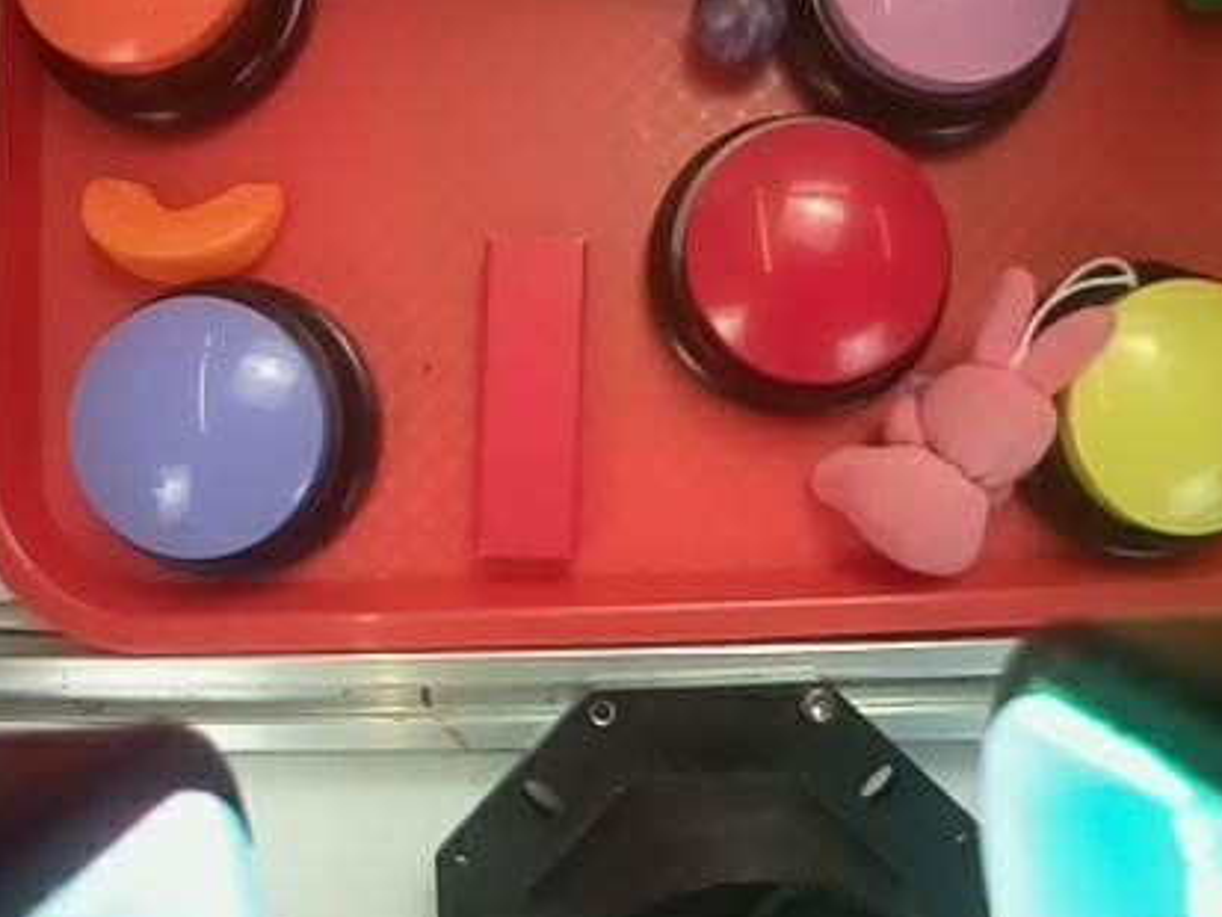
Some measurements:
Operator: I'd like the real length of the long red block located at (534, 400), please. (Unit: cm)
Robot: 9.1 cm
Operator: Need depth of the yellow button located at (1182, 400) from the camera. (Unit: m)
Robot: 0.260 m
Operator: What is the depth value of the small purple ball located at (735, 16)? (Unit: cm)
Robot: 26.6 cm
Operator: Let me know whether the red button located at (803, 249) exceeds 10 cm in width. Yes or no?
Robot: no
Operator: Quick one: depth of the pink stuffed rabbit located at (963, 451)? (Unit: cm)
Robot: 26.4 cm
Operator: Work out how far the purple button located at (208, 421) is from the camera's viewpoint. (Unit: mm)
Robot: 256 mm
